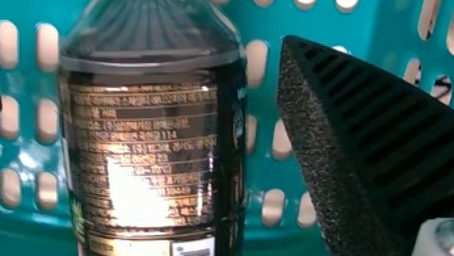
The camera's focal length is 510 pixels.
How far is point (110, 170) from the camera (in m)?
0.170
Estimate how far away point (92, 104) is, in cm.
16.5
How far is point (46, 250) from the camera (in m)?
0.254
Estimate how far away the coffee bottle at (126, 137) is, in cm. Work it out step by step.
True span ≈ 6.2 cm
Edges: (62, 137), (242, 137)
Apparent span = 242 − 62 = 180 px
Distance = focal length × true span ÷ apparent span = 510 × 6.2 ÷ 180 = 17.6 cm
